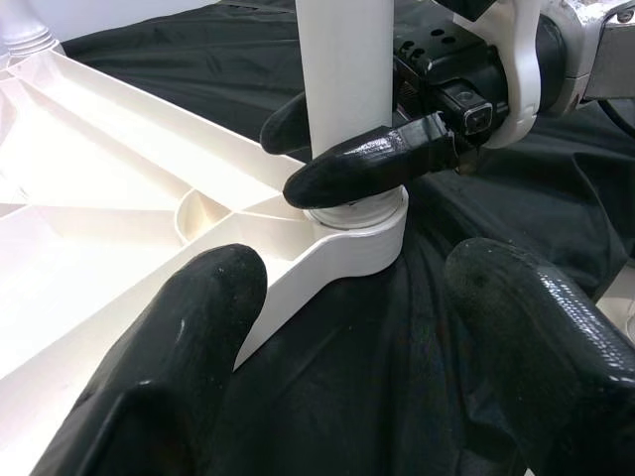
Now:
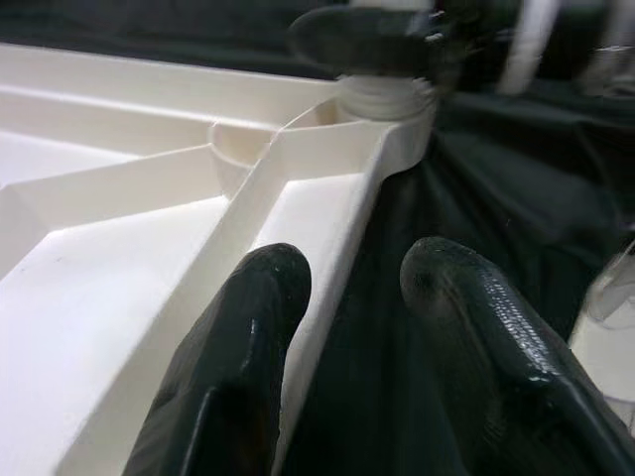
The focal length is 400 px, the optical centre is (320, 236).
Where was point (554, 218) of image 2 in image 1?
[550, 243]
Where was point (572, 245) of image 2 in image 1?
[568, 267]
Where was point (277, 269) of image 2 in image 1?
on the gripper
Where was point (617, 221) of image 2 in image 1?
[613, 244]
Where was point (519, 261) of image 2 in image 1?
hidden
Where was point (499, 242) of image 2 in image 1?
hidden
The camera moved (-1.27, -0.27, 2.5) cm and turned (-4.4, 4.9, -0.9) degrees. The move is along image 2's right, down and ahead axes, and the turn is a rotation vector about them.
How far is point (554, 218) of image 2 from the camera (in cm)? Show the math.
In image 1: (550, 243)
Lens distortion: small
With the camera's turn undone = (550, 243) rotated by (4.4, -4.9, 0.9) degrees = (507, 216)
Parallax in x = 507 − 554 = -47 px
Pixels from centre = 507 − 320 = 187 px
Depth = (focal length × move right − pixels from centre × move ahead) ÷ parallax = (400 × (-1.27) − 187 × 2.5) ÷ (-47) = (-508 − 467.5) ÷ (-47) = -975.5 ÷ (-47) = 20.8 cm
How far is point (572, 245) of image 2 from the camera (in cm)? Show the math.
In image 1: (568, 267)
Lens distortion: small
With the camera's turn undone = (568, 267) rotated by (4.4, -4.9, 0.9) degrees = (522, 239)
Parallax in x = 522 − 572 = -50 px
Pixels from centre = 522 − 320 = 202 px
Depth = (focal length × move right − pixels from centre × move ahead) ÷ parallax = (400 × (-1.27) − 202 × 2.5) ÷ (-50) = (-508 − 505) ÷ (-50) = -1013 ÷ (-50) = 20.3 cm
